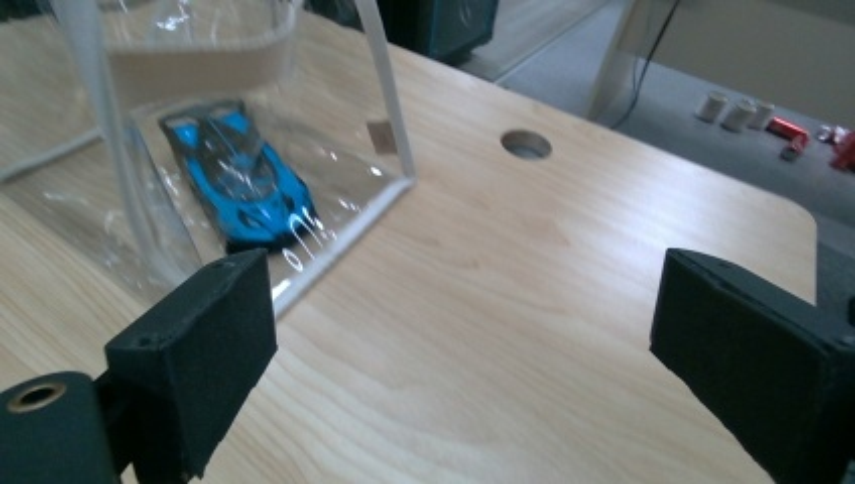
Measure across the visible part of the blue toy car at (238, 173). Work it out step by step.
Actual span ≈ 6.7 cm
Opposite edges: (198, 196), (276, 153)
Span in pixels = √((276 − 198)² + (196 − 153)²) = 89 px
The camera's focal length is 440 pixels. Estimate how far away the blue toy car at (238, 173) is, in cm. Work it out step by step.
Distance from the camera = focal length × actual span / span in pixels = 440 × 6.7 / 89 = 33.1 cm
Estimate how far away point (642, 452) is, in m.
0.231
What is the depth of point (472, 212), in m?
0.348
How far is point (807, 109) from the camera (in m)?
1.199
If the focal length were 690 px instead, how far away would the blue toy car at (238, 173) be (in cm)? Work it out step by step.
Distance from the camera = focal length × actual span / span in pixels = 690 × 6.7 / 89 = 51.9 cm
